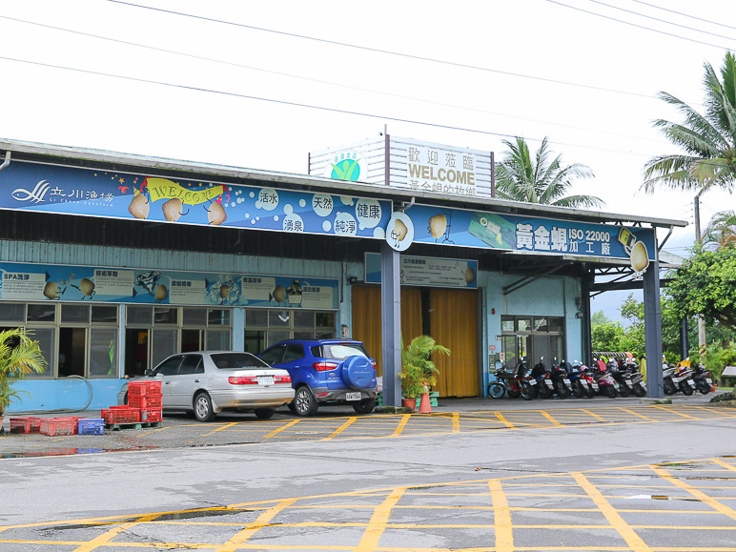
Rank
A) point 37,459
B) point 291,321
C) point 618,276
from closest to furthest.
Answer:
point 37,459 → point 291,321 → point 618,276

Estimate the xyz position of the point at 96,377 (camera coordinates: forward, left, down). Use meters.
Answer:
(20.59, 6.47, 2.41)

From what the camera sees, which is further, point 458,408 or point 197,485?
point 458,408

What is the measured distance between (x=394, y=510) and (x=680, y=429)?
10.6 m

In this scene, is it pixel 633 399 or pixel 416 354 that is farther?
pixel 633 399

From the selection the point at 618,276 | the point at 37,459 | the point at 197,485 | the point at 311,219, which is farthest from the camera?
the point at 618,276

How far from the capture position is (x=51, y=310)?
2003 centimetres

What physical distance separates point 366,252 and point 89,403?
8.62m

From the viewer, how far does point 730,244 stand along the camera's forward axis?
31267 mm

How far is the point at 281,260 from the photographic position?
23.5m

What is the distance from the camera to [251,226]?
18.1 metres

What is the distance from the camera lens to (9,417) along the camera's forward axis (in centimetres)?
1662

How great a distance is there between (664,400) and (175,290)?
1369cm

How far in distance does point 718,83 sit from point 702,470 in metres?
27.3

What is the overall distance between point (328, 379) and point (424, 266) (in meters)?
7.91

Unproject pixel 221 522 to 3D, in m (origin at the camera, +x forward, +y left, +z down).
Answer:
(7.05, 1.19, 2.01)

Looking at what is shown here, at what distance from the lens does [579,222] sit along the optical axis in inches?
940

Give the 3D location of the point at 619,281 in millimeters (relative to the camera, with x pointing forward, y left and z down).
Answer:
(29165, -8319, 190)

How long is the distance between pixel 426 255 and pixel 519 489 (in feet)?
56.6

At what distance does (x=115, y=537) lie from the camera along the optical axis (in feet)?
21.1

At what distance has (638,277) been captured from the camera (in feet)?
93.4

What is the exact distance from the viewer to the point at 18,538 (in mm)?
6375

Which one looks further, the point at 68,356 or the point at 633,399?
the point at 633,399
